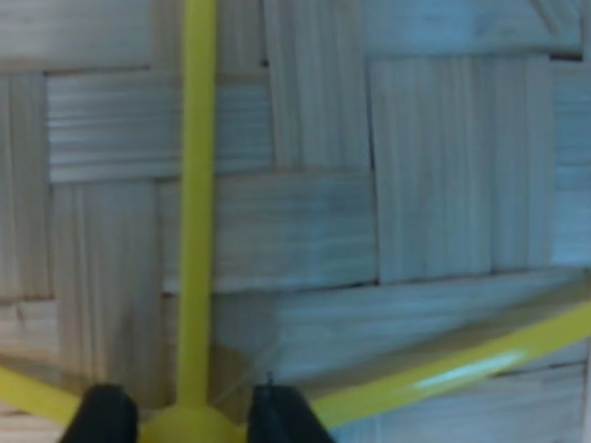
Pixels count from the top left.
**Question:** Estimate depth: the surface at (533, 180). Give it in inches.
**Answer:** About 4.8 in.

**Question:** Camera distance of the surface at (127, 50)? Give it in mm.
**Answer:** About 108 mm.

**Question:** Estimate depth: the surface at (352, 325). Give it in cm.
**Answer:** About 11.7 cm.

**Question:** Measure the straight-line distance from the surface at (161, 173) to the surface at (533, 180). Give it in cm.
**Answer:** About 4.6 cm.

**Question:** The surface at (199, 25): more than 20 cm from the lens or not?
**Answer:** No.

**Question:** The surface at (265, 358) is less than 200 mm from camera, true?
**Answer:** Yes.

